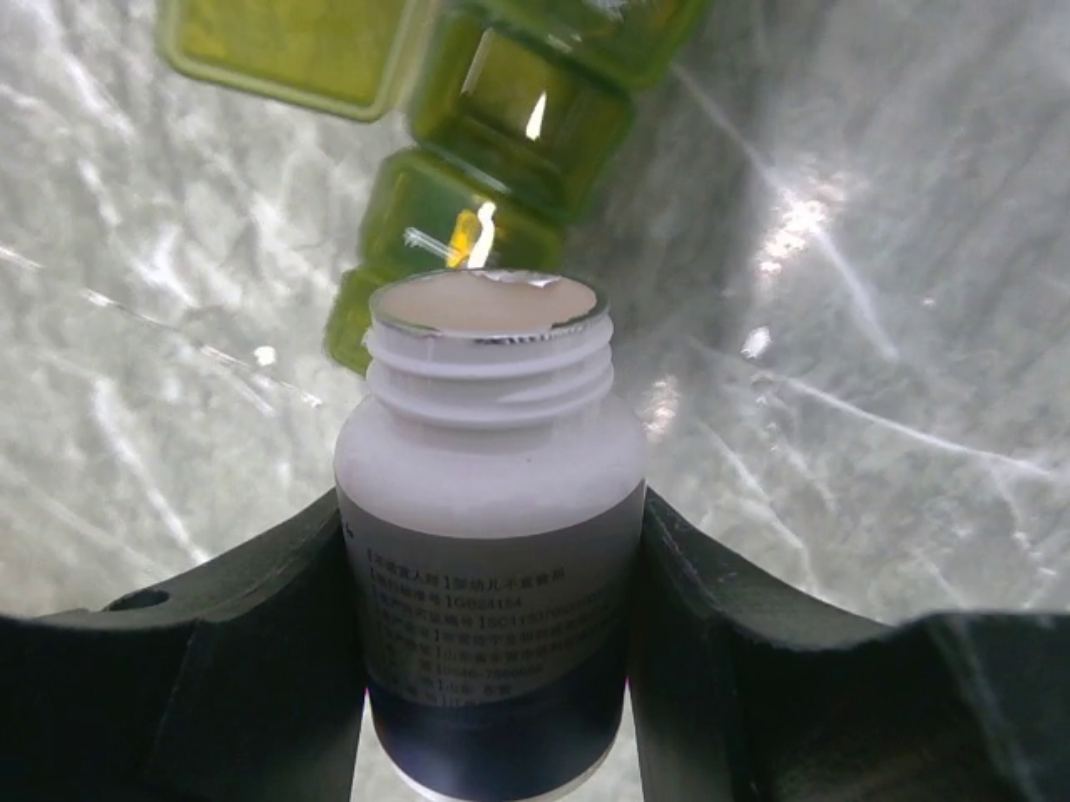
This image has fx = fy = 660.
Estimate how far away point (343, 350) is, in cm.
15.9
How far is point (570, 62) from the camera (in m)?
0.115
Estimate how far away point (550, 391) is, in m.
0.087
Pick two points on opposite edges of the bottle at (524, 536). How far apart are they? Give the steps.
True size ≈ 4.5 cm
Endpoints: (345, 536), (637, 536)
Size in the image = 637 - 345 = 292 px
